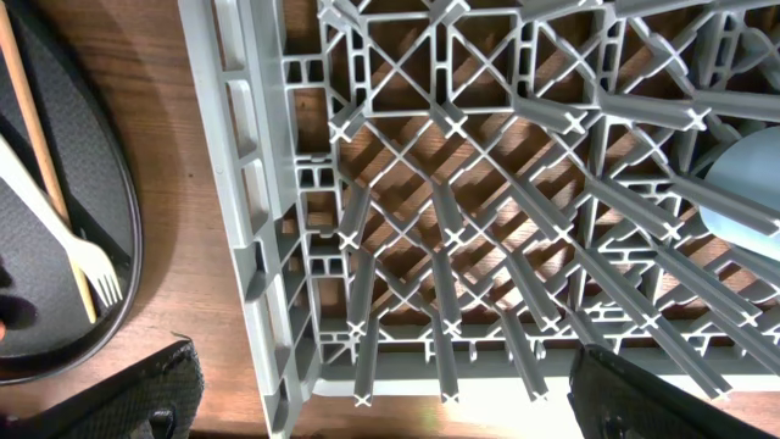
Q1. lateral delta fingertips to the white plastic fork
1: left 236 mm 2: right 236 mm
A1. 1

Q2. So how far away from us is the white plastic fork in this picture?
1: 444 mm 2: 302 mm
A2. 2

